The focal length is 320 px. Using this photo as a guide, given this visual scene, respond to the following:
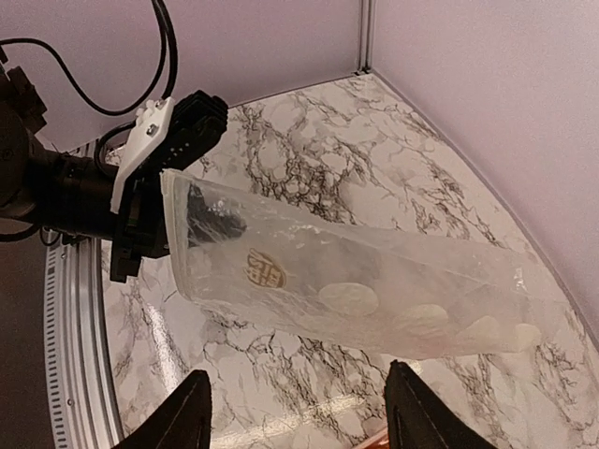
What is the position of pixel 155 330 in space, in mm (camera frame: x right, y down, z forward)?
(-198, 158, 424)

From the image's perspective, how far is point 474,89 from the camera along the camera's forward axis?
50.5 centimetres

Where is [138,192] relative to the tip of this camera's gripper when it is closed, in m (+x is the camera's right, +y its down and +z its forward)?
(-0.101, -0.071, 0.099)

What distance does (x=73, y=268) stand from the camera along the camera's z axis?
1.614ft

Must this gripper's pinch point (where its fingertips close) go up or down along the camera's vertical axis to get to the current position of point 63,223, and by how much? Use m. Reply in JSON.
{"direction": "up", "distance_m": 0.051}

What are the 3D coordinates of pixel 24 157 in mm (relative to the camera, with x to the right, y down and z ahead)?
(-154, -37, 139)

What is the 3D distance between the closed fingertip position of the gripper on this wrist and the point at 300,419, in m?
0.32

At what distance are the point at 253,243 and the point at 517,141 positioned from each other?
526 mm

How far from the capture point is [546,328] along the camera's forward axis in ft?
1.21

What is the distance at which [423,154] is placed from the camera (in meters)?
0.59

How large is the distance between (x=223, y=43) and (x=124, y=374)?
691 millimetres

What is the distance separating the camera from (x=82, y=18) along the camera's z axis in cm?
47.5

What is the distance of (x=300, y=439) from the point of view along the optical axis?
1.092 feet

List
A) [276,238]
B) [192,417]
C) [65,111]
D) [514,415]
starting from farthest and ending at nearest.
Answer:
[65,111], [514,415], [276,238], [192,417]

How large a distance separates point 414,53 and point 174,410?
763mm

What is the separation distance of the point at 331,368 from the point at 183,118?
1.136 feet

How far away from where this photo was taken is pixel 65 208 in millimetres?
185

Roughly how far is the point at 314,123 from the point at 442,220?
0.33m

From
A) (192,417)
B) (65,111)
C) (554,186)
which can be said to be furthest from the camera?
(65,111)

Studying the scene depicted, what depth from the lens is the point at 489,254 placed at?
0.44 m

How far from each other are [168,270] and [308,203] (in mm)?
252

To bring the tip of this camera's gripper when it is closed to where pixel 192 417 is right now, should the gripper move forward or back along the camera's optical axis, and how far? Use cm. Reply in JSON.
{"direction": "back", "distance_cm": 1.9}

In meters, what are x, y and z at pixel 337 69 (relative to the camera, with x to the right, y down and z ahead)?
(0.127, -0.426, 0.830)

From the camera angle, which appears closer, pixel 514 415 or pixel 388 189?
pixel 514 415

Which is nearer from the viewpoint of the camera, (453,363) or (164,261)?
(453,363)

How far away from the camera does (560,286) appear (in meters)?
0.40

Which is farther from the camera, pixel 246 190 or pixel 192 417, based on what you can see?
pixel 246 190
